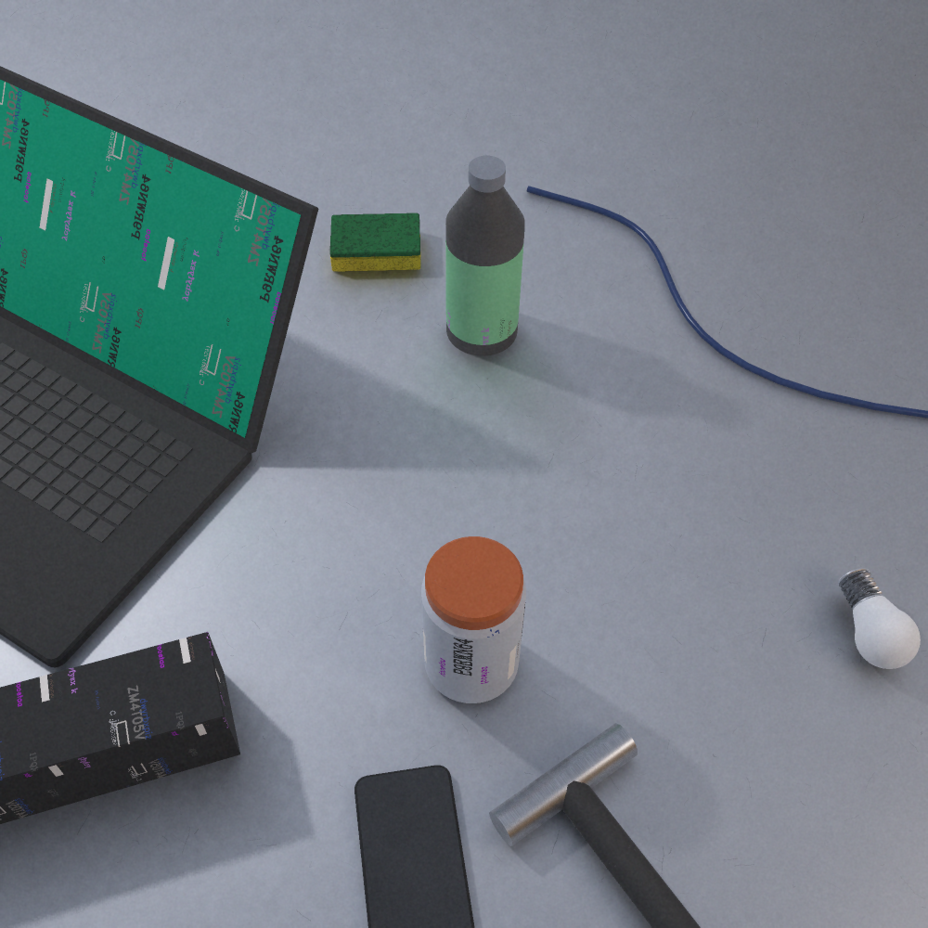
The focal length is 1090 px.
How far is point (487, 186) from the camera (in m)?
0.866
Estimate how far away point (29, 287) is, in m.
0.984
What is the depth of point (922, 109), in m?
1.226
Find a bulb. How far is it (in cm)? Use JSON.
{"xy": [879, 623], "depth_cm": 79.6}
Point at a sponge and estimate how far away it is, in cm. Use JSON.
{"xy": [375, 242], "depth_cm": 105.4}
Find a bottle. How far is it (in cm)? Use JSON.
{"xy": [483, 263], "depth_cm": 90.9}
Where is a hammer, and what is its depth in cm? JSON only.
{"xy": [594, 823], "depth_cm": 72.5}
